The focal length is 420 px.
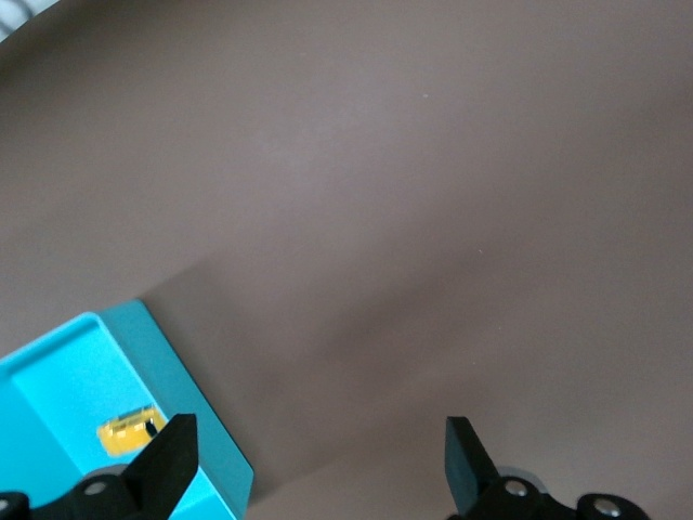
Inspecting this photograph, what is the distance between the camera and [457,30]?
0.446 meters

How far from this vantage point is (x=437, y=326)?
51.6 cm

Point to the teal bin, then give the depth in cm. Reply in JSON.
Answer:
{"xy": [211, 444], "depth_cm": 48.7}

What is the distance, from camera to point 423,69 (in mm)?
455

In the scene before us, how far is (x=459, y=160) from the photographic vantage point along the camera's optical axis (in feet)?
1.558

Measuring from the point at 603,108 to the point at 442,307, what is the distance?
285 millimetres

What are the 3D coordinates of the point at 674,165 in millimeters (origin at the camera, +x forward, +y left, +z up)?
(470, -367, 112)

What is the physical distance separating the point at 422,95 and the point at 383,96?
43mm

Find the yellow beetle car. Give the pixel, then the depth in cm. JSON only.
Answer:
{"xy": [131, 432], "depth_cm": 51.8}

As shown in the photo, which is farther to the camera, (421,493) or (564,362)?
(421,493)

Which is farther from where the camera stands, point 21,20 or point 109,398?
point 109,398

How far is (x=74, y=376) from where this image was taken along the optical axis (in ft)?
1.762

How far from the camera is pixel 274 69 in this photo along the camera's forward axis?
1.505 ft

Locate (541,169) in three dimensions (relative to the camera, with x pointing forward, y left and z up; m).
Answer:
(0.475, -0.218, 0.108)

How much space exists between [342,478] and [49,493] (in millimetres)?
374

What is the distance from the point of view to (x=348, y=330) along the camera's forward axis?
20.48 inches

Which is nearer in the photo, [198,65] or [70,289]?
[198,65]

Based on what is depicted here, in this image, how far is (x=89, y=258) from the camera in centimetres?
50.9

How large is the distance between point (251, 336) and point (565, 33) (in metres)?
0.495
